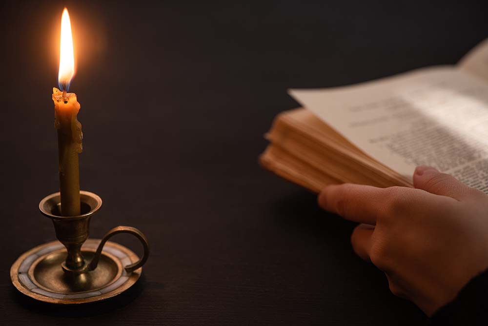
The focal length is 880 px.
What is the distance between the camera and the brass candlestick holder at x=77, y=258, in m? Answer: around 0.617 metres
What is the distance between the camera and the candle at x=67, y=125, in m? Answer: around 0.566 metres
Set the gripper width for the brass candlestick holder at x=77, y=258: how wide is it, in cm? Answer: around 9.8 centimetres
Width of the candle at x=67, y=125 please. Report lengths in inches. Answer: around 0.6 inches
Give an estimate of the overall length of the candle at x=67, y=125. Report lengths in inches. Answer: around 5.4 inches
